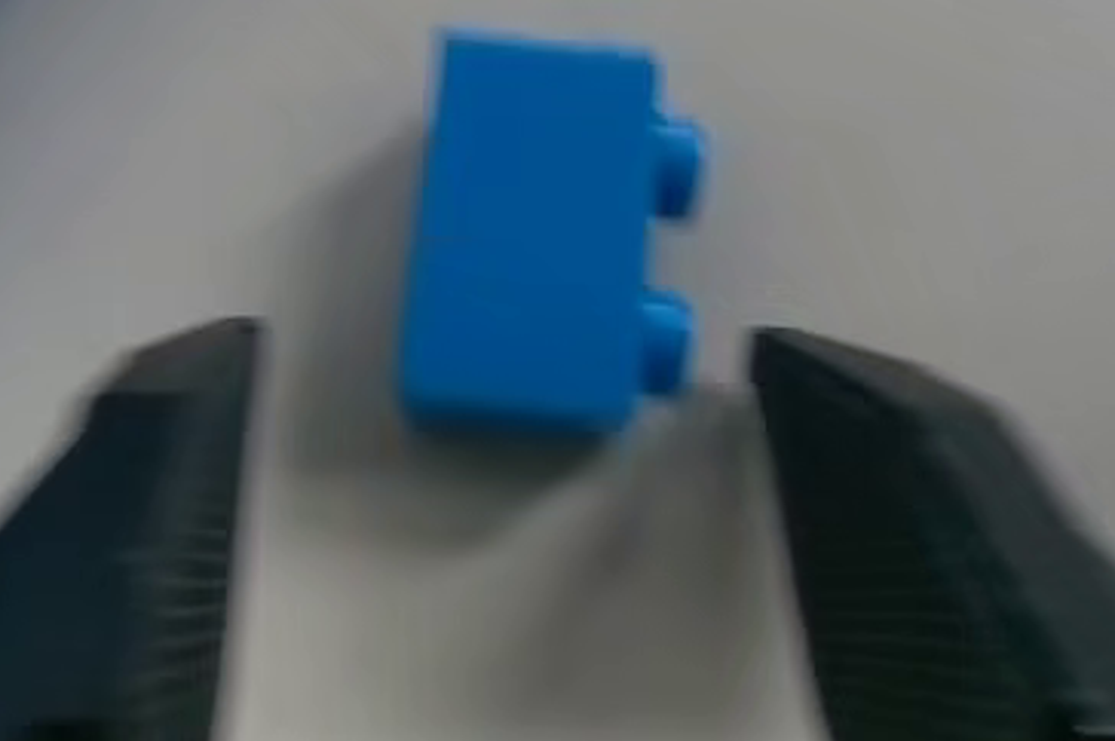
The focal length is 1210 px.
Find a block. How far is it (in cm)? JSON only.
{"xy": [534, 240], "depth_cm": 9.8}
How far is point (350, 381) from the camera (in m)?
0.112
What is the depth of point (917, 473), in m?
0.076
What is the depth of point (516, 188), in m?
0.099
